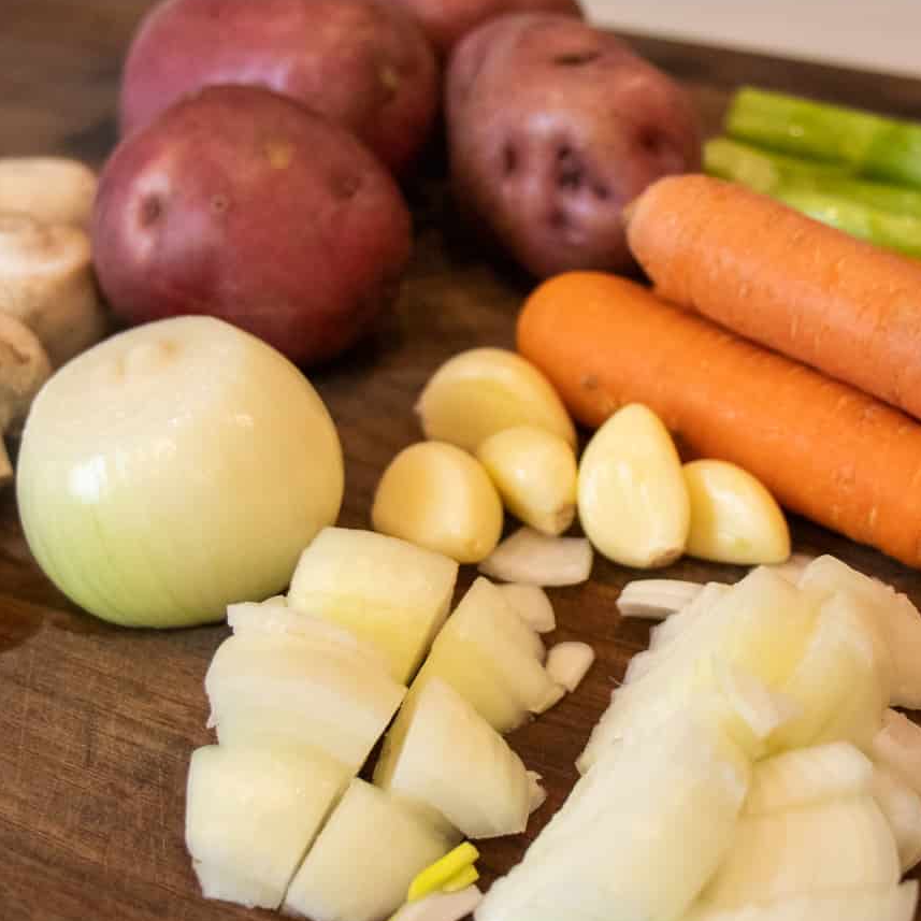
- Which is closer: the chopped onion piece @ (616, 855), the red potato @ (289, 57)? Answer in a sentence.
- The chopped onion piece is closest.
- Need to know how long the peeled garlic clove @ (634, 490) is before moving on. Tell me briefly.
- Around 34 mm, longest side.
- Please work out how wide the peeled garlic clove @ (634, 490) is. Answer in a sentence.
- It measures about 23 mm.
